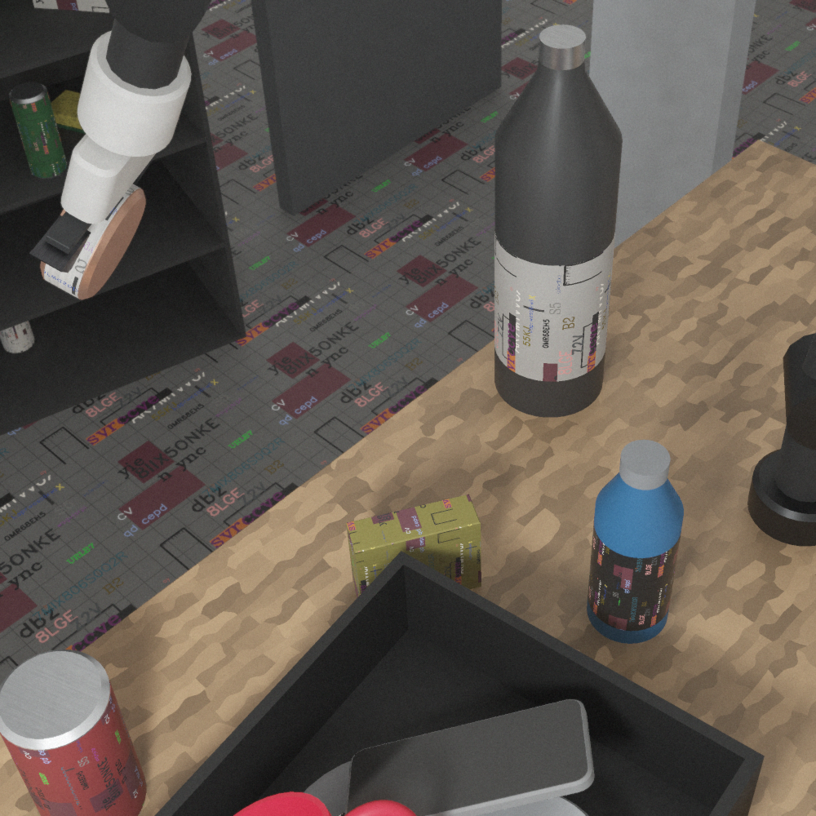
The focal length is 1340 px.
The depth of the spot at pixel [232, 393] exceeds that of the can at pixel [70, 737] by one hundred forty-seven centimetres.
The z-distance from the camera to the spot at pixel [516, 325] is one hundred one centimetres.
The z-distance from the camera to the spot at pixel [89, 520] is two hundred four centimetres.
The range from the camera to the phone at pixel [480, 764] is seventy-seven centimetres.
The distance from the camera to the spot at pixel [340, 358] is two hundred twenty-seven centimetres.
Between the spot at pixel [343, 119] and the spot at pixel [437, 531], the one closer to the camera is the spot at pixel [437, 531].
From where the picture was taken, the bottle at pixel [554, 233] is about ninety-four centimetres away.
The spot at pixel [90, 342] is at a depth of two hundred thirty-one centimetres.
